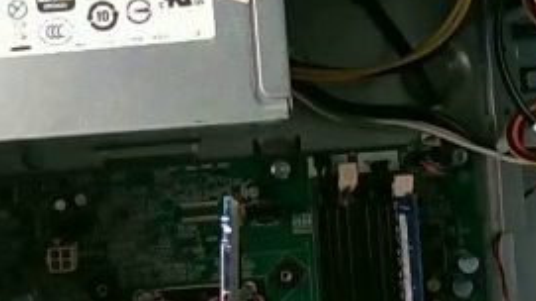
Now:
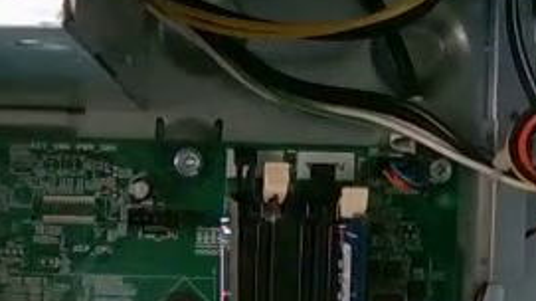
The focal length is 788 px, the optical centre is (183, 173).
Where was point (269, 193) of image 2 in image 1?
[344, 185]
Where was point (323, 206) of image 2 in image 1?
[381, 191]
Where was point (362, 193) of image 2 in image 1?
[409, 178]
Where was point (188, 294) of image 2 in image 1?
[291, 262]
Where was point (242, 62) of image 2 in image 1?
[314, 96]
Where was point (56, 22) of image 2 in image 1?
[285, 116]
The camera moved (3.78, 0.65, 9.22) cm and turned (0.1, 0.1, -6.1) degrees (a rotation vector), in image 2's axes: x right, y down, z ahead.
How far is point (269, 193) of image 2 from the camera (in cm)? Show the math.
In image 1: (344, 185)
Lens distortion: small
With the camera's turn undone = (344, 185) rotated by (-0.1, -0.1, 6.1) degrees = (340, 203)
Shift in x = 340 - 269 = 71 px
Pixels from centre = 340 - 183 = 157 px
Depth = (focal length × move right - pixels from centre × move ahead) / shift = (788 × 3.78 - 157 × 9.22) / 71 = (2978.64 - 1447.54) / 71 = 1531.1 / 71 = 21.6 cm
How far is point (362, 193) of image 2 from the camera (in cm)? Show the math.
In image 1: (409, 178)
Lens distortion: small
With the camera's turn undone = (409, 178) rotated by (-0.1, -0.1, 6.1) degrees = (406, 203)
Shift in x = 406 - 362 = 44 px
Pixels from centre = 406 - 183 = 223 px
Depth = (focal length × move right - pixels from centre × move ahead) / shift = (788 × 3.78 - 223 × 9.22) / 44 = (2978.64 - 2056.06) / 44 = 922.58 / 44 = 21.0 cm
